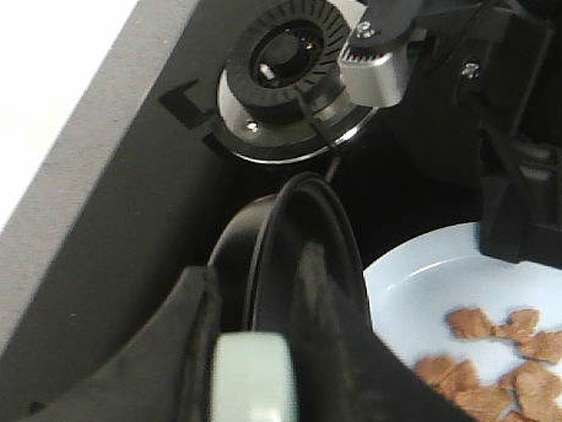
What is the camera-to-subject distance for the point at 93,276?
52.3cm

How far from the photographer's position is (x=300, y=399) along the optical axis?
10.2 cm

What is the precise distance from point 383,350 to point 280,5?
0.46 meters

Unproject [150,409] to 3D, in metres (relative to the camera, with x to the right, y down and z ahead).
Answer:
(-0.015, 0.023, 0.071)

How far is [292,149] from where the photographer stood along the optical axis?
1.537ft

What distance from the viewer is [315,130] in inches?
18.07

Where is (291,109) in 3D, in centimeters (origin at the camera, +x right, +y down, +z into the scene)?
(0.8, -7.8, 46.2)

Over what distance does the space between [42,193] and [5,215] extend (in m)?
0.04

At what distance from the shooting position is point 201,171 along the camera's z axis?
0.52 m

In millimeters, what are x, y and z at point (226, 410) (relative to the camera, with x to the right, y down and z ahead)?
(-8, 29, 90)

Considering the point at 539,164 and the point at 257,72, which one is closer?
the point at 539,164

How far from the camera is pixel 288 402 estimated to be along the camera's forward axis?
92mm

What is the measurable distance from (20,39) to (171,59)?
148 millimetres

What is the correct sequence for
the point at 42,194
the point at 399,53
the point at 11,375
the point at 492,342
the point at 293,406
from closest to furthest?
1. the point at 293,406
2. the point at 399,53
3. the point at 492,342
4. the point at 11,375
5. the point at 42,194

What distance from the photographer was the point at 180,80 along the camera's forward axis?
0.59 m

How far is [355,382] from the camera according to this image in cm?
8.0

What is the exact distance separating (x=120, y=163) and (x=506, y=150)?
16.21 inches

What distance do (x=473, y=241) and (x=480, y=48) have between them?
0.369 ft

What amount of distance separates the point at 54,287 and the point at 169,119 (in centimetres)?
18.6

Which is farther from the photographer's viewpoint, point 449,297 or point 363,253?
point 363,253

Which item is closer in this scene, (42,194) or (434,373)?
(434,373)

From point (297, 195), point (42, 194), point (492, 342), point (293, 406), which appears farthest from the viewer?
point (42, 194)

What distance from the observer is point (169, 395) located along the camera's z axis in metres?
0.07
